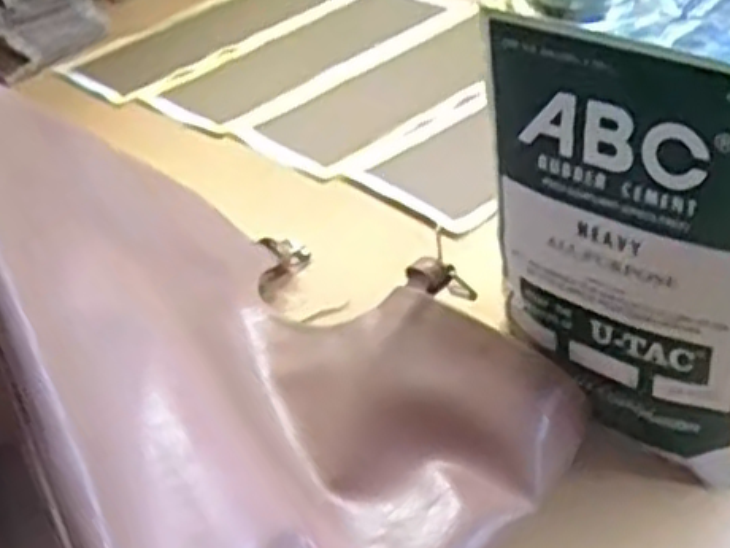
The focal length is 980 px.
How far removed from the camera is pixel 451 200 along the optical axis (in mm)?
829

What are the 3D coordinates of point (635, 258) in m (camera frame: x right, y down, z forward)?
(0.122, -0.007, 0.437)

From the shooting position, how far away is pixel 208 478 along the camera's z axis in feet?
1.408

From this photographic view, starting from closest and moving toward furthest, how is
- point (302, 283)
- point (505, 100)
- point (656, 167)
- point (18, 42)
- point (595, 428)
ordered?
1. point (656, 167)
2. point (505, 100)
3. point (595, 428)
4. point (302, 283)
5. point (18, 42)

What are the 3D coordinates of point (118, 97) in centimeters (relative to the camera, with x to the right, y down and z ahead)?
(-22.9, -16.4, 91.9)

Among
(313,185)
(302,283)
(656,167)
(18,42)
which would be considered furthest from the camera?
(18,42)

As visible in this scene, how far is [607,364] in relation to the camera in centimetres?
48.7

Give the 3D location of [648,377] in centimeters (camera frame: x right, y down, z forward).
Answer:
(13.7, 5.0, 46.9)

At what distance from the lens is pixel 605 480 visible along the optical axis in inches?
19.64

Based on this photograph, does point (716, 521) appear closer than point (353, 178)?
Yes

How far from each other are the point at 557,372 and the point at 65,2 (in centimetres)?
71.5

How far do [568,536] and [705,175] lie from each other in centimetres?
19.3

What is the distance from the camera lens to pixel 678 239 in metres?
0.417

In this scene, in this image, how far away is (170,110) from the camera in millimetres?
945

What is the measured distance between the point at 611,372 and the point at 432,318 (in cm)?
9.4

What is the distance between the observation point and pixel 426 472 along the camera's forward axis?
472 mm

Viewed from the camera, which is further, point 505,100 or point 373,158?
point 373,158

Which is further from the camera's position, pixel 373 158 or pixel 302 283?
pixel 373 158

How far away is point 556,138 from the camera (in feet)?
1.428

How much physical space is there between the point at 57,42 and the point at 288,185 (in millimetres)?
409

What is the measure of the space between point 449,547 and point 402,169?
0.409 m

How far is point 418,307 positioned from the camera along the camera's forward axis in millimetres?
515

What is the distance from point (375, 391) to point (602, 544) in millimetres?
134
